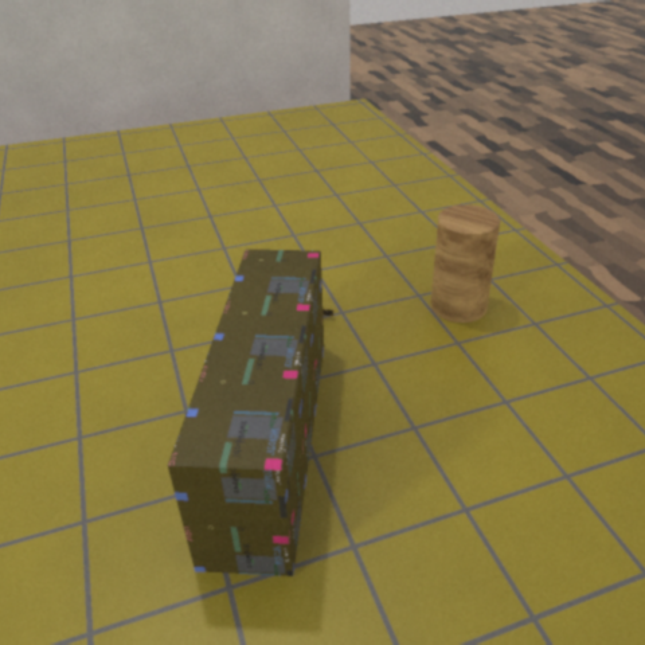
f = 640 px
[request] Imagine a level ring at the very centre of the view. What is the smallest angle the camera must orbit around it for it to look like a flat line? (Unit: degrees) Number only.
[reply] 37
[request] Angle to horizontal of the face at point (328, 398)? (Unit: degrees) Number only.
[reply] 0
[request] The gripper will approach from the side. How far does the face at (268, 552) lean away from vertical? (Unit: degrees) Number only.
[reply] 0
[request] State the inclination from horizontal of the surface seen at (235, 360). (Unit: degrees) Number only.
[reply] 0
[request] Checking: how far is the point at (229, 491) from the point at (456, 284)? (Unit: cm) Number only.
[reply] 23
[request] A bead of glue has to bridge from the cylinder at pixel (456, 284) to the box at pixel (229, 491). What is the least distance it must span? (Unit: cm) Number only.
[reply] 8
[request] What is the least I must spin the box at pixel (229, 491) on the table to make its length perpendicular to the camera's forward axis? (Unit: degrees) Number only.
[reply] 85
